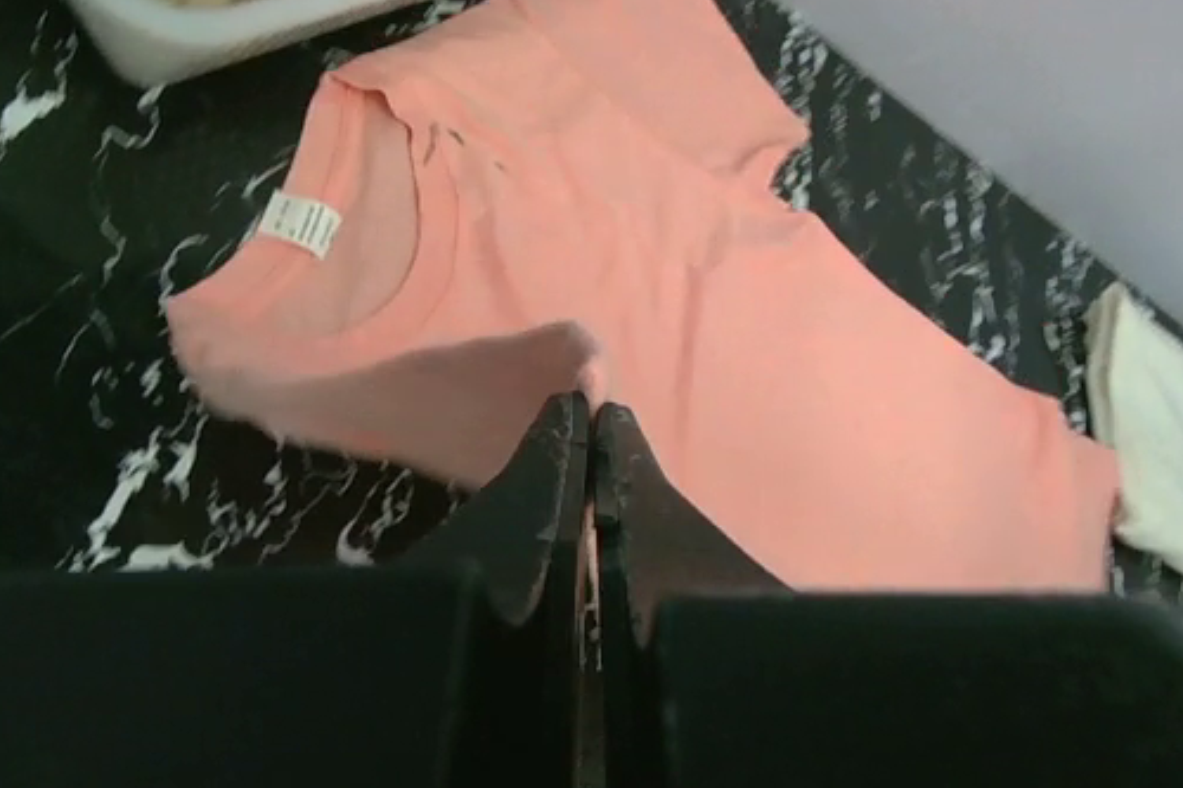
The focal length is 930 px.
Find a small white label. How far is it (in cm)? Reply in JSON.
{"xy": [301, 221], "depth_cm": 43.2}
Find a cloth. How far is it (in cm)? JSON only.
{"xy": [542, 169], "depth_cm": 52.9}
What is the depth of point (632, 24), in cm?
62.1
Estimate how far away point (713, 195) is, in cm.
60.3
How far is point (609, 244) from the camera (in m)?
0.538
